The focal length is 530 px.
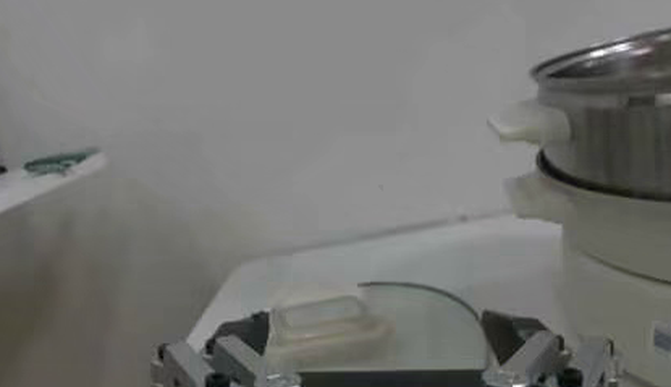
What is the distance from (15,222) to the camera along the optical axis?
83.6cm

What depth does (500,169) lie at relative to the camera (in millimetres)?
727

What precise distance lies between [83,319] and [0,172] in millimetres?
281

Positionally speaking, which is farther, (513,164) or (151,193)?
(151,193)

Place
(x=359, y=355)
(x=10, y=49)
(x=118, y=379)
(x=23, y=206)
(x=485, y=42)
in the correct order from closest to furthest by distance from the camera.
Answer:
(x=359, y=355) → (x=485, y=42) → (x=10, y=49) → (x=23, y=206) → (x=118, y=379)

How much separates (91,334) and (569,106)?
820 mm

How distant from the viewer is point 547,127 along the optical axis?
14.01 inches

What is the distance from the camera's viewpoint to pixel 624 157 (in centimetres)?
31.2

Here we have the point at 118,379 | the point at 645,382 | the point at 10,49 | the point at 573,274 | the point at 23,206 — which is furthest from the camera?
the point at 118,379

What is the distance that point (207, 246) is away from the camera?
0.809 m

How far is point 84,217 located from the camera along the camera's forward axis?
82.0 cm

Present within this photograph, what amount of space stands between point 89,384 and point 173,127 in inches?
18.78

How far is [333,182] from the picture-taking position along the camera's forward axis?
760mm

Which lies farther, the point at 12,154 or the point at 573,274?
the point at 12,154

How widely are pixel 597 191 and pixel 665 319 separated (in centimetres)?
8.9

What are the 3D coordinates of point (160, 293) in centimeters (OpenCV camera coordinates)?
(-27.4, 15.7, 84.0)

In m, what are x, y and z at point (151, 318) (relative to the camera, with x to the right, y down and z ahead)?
(-0.294, 0.199, 0.854)

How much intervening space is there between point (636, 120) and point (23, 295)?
0.912 m

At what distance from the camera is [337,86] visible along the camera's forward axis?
28.46 inches

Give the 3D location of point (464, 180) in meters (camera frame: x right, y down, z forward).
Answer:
(0.181, -0.018, 0.737)

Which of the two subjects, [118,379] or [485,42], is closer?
[485,42]

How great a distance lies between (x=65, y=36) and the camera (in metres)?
0.747

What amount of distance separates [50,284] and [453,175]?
65.5 cm
